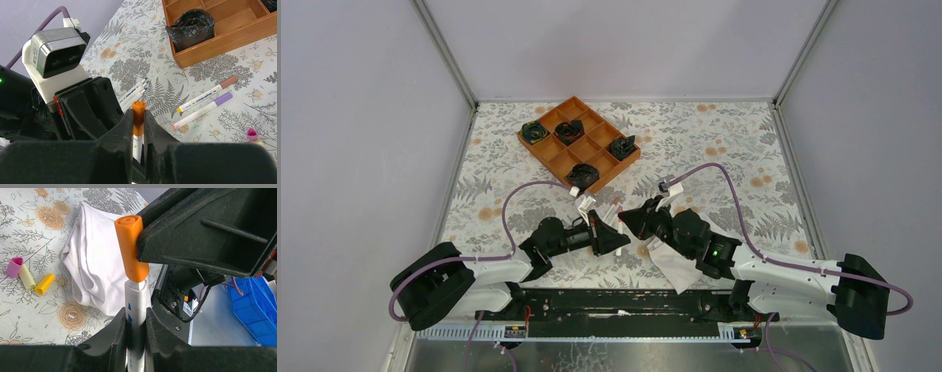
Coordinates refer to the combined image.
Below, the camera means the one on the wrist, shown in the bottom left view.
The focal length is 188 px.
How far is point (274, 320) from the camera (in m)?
0.854
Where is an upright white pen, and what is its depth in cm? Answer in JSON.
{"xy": [137, 298], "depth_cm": 9.9}
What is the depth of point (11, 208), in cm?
26.7
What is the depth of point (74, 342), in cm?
24.3
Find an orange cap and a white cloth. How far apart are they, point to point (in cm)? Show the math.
Orange cap: at (130, 246), depth ≈ 8.3 cm
White cloth: at (93, 263), depth ≈ 30.0 cm
Difference in the image plane ≈ 7.3 cm
Depth difference = 30.0 - 8.3 = 21.7 cm
Straight-line distance = √(difference in the image plane² + depth difference²) = √(7.3² + 21.7²) = 22.9 cm
